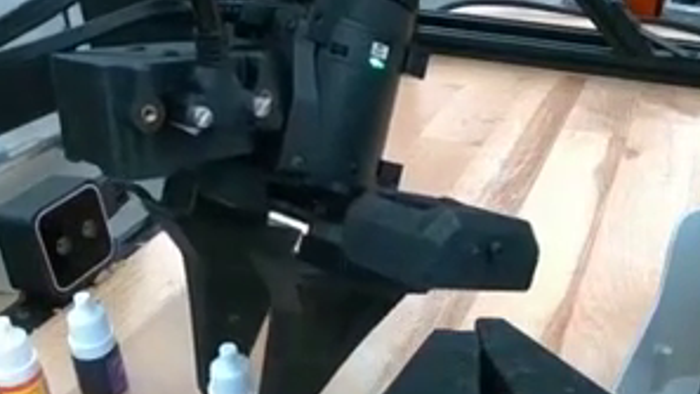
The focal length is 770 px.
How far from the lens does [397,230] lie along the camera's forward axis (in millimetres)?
198

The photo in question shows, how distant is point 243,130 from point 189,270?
83 millimetres

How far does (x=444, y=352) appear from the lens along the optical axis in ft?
0.299

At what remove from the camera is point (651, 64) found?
0.636m

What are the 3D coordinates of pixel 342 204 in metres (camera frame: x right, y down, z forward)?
(-0.002, 0.002, 0.227)

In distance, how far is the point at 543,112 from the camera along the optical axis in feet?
1.931

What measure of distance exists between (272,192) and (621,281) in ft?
0.726

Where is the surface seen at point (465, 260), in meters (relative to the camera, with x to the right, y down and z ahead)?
(0.031, 0.017, 0.202)

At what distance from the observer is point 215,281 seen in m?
0.282

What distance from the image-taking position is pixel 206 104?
0.213 metres

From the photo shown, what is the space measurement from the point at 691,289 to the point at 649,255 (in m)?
0.128

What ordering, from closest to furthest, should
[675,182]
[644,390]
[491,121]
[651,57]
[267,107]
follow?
[267,107], [644,390], [675,182], [491,121], [651,57]

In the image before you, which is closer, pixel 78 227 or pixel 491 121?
pixel 78 227

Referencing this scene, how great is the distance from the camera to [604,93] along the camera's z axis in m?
0.621

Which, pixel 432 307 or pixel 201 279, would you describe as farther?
pixel 432 307

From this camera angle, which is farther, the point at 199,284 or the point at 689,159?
the point at 689,159

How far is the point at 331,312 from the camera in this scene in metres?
0.248

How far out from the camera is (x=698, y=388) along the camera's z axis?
11.57 inches

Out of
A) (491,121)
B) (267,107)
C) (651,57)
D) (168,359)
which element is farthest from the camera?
(651,57)

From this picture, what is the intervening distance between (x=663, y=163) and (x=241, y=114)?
1.228 ft

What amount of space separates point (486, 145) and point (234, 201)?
322 millimetres

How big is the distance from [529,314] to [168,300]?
6.97 inches

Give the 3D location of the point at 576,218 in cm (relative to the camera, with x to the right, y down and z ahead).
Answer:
(13.4, 1.3, 44.6)
